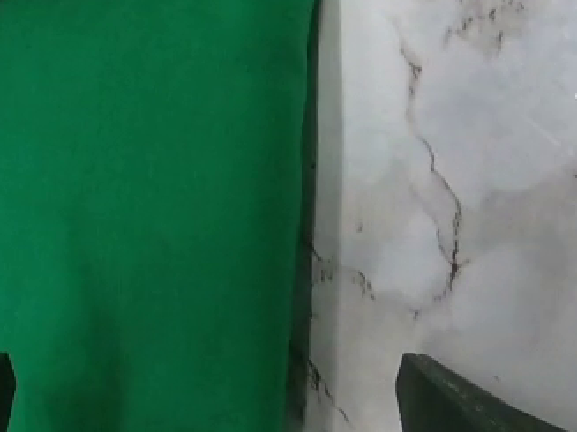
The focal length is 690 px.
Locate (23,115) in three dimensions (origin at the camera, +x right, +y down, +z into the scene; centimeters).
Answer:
(-6.3, -2.4, 16.2)

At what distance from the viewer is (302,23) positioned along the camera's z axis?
163 mm

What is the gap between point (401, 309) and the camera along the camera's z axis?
0.16m

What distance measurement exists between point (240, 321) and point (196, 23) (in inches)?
2.62

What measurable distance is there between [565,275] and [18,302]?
4.70 inches

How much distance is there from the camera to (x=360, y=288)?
163mm

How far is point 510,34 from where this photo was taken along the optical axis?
0.478 ft

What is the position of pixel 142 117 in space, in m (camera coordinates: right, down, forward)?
(-0.033, -0.022, 0.154)

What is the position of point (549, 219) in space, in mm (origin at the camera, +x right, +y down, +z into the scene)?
(51, 1, 140)

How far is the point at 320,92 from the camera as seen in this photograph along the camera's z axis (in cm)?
17.1

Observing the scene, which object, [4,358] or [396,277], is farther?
[396,277]

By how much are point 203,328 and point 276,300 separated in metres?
0.02

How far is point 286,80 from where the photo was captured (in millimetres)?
157

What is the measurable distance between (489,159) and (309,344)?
0.06m

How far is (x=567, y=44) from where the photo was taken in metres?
0.14

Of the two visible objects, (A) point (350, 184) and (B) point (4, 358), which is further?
(A) point (350, 184)

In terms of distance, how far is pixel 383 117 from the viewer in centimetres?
16.1

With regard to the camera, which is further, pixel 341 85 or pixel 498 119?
pixel 341 85

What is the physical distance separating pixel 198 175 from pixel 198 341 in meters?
0.04

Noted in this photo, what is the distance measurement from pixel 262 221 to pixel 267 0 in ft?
0.16

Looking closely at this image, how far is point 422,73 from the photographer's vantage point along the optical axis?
0.16m
